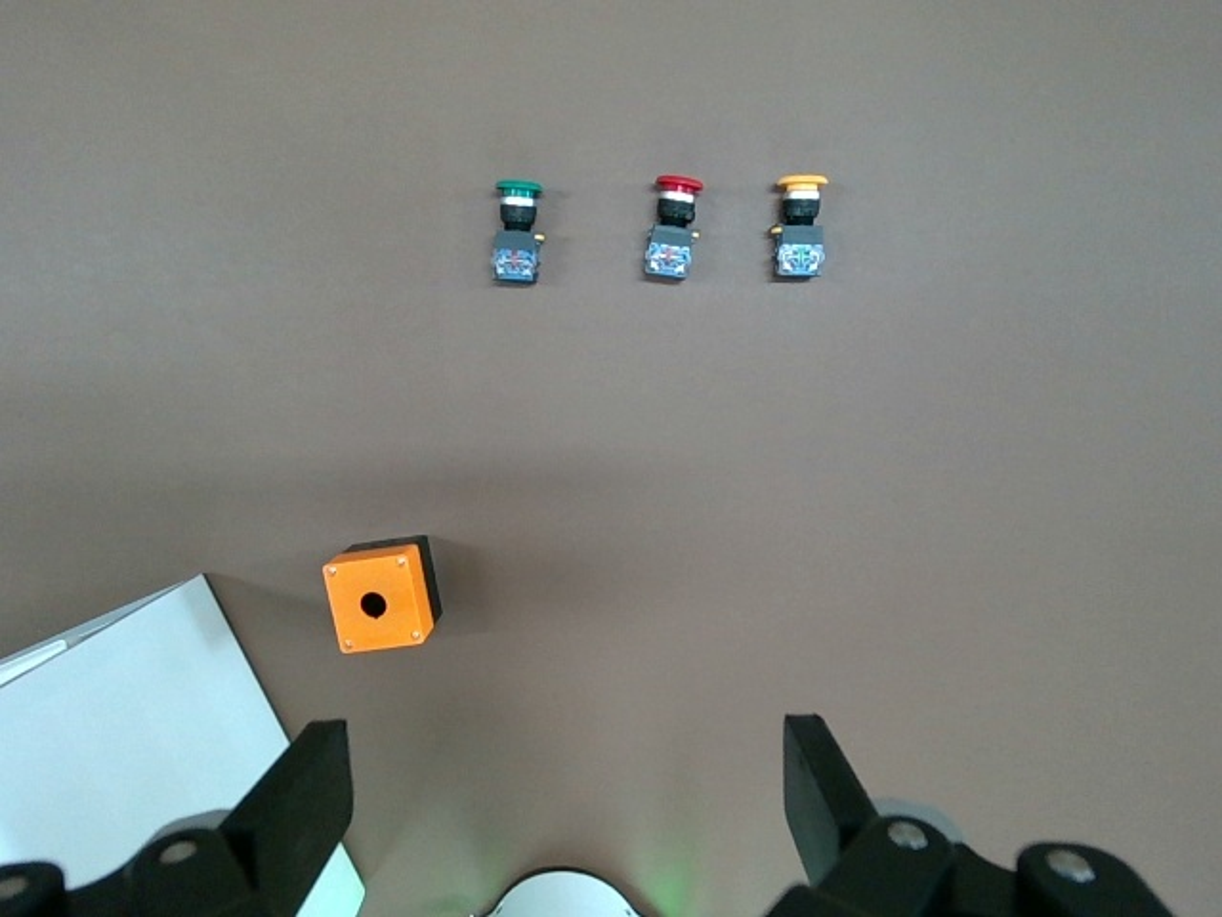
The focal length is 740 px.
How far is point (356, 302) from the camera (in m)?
0.631
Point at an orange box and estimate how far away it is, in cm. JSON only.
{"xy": [384, 597], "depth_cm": 60.7}
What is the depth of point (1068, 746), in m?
0.684
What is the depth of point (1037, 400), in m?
0.630
